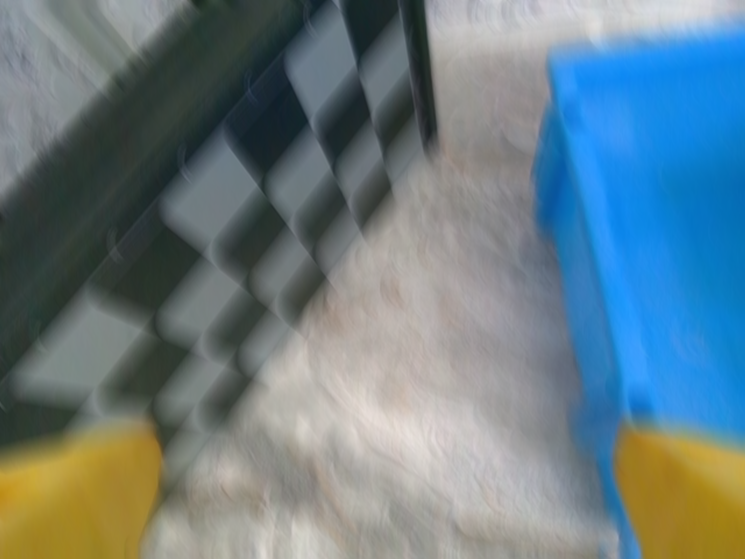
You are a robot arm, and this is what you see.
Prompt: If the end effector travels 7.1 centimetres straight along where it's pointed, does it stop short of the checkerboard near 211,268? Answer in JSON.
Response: {"estimate": true}

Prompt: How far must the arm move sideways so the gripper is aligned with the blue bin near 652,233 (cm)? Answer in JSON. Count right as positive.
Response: {"right_cm": 17.4}

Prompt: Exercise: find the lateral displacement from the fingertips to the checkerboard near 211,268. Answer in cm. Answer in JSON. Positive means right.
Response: {"right_cm": -8.1}

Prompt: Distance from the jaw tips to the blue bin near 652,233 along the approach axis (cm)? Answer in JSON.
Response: {"estimate_cm": 21.1}

